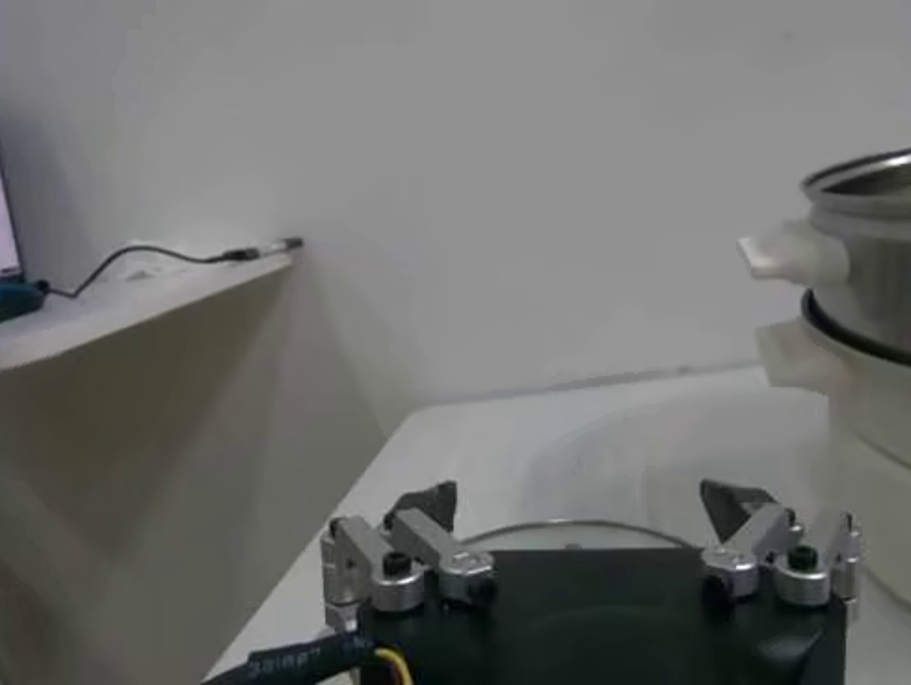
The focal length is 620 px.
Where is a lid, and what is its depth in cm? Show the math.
Location: (556, 533)
Edge pixels: (476, 535), (662, 533)
Span in the image = sqrt((662 - 476)^2 + (535 - 533)^2) = 186 px
Real span ≈ 13.9 cm
Distance = focal length * real span / span in the image = 620 * 13.9 / 186 = 46.3 cm
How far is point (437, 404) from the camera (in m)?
0.755
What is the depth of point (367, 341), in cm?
74.3
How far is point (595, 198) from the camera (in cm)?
65.0
